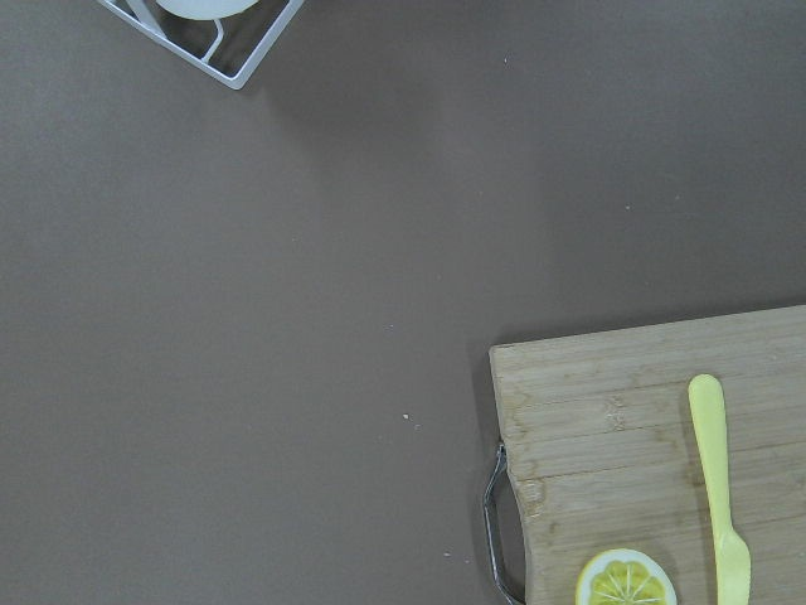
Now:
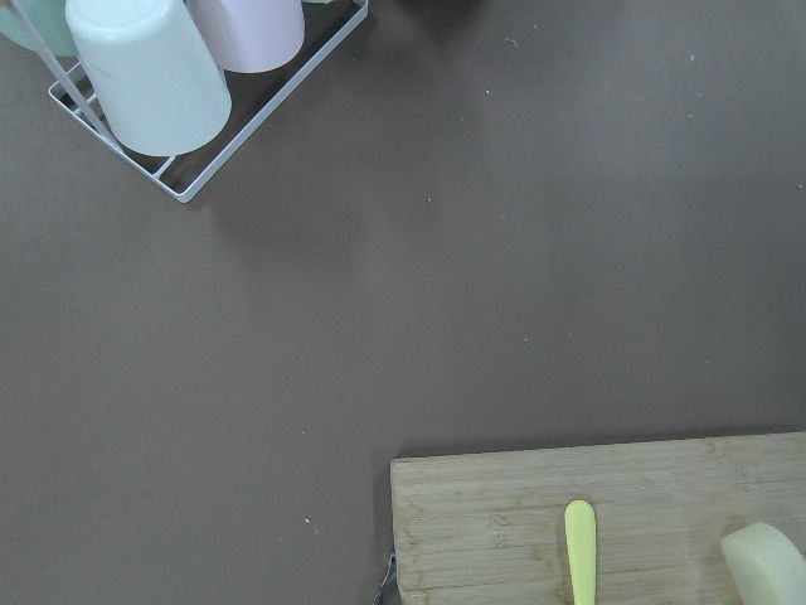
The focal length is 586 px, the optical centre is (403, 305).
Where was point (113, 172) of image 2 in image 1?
[158, 63]
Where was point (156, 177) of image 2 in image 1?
[205, 61]
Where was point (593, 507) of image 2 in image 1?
[720, 381]
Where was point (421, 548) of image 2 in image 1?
[532, 436]
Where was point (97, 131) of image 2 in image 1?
[136, 17]
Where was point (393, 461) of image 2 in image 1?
[492, 348]
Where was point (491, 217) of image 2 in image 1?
[578, 74]
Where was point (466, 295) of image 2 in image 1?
[556, 164]
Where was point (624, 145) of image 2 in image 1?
out of view
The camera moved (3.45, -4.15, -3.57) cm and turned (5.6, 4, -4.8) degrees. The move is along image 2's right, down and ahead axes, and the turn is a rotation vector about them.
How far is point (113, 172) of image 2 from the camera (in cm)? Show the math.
In image 1: (158, 63)
Lens distortion: small
Corrected for the turn = (158, 63) rotated by (-5.6, -4, 4.8) degrees = (137, 100)
Disparity in y = 100 - 172 = -72 px
Pixels from centre = 100 - 305 = -205 px
Depth = (focal length × move down - pixels from centre × move ahead) / disparity = (586 × (-4.15) - (-205) × (-3.57)) / (-72) = (-2431.9 - 731.85) / (-72) = -3163.75 / (-72) = 43.9 cm
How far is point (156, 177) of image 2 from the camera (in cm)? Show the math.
In image 1: (205, 61)
Lens distortion: small
Corrected for the turn = (205, 61) rotated by (-5.6, -4, 4.8) degrees = (185, 104)
Disparity in y = 104 - 177 = -73 px
Pixels from centre = 104 - 305 = -201 px
Depth = (focal length × move down - pixels from centre × move ahead) / disparity = (586 × (-4.15) - (-201) × (-3.57)) / (-73) = (-2431.9 - 717.57) / (-73) = -3149.47 / (-73) = 43.1 cm
